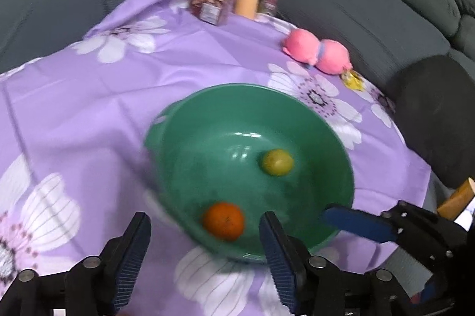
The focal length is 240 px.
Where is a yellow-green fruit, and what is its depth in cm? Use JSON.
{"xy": [277, 162], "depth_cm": 27.6}
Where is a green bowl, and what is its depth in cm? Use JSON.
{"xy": [209, 137], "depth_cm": 29.7}
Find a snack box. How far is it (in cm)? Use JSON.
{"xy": [211, 0], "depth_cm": 49.5}
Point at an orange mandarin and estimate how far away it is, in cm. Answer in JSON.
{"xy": [223, 220], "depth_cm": 21.9}
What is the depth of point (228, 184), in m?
0.277
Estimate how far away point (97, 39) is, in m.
0.424
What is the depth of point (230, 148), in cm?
30.2
